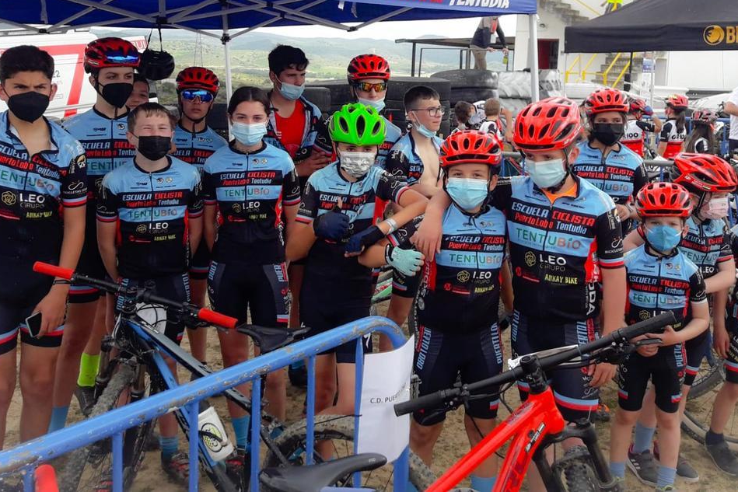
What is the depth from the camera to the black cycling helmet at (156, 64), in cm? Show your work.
Edge pixels: (137, 67), (175, 66)
True size across the line of sight ≈ 32.4 cm
Size in pixels = sqrt((175 - 137)^2 + (67 - 66)^2) = 38 px
Focal length ≈ 680 px
Depth = focal length * true size / size in pixels = 680 * 32.4 / 38 = 579.8 cm
